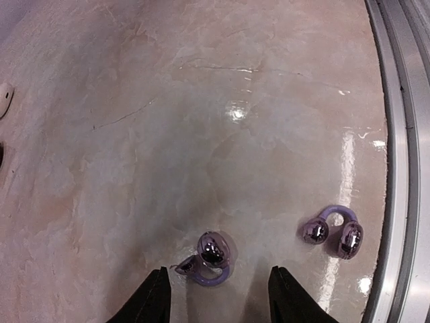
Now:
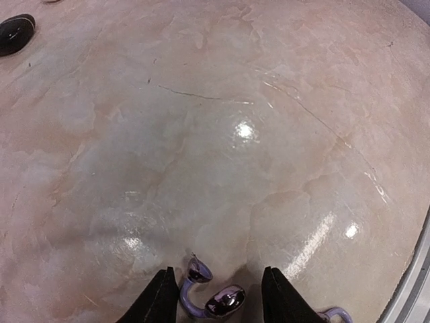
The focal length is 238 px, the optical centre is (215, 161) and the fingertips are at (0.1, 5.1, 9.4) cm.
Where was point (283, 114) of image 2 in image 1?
[198, 84]
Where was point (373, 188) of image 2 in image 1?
[307, 88]
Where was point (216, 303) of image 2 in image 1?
[205, 255]
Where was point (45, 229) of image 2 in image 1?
[80, 272]
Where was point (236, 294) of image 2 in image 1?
[211, 240]
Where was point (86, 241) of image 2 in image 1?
[108, 262]
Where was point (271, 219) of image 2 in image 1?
[225, 167]
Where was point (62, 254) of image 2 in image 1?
[97, 282]
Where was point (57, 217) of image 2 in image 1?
[83, 258]
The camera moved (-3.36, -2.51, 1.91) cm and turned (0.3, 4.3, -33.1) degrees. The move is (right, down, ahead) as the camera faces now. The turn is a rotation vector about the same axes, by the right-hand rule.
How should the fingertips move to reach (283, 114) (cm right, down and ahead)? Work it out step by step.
Same point in image 1: (198, 84)
Lens distortion: small
Without the rotation = (198, 84) rotated by (-0.3, -4.3, 33.1) degrees = (226, 83)
Disparity in x = 226 - 283 = -57 px
Pixels from centre = 226 - 215 = 11 px
Depth = (focal length × move right - pixels from centre × move ahead) / disparity = (238 × (-3.36) - 11 × 1.91) / (-57) = (-799.68 - 21.01) / (-57) = -820.69 / (-57) = 14.4 cm
Right of the camera ≈ 4.3 cm
Down from the camera ≈ -3.0 cm
From the fingertips = (right, down, depth) - fingertips = (4.3, -3.0, 14.4) - (0.1, 5.1, 9.4) = (4.2, -8.1, 5.0) cm
Between the fingers? no
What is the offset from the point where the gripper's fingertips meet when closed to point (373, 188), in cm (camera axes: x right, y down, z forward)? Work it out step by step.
Same point in image 1: (307, 88)
Lens distortion: too large to triangulate
Depth by eye ≈ 12.3 cm
Right of the camera ≈ 9.7 cm
Down from the camera ≈ 1.6 cm
From the fingertips = (right, down, depth) - fingertips = (9.7, 1.6, 12.3) - (0.1, 5.1, 9.4) = (9.6, -3.5, 2.9) cm
Between the fingers? no
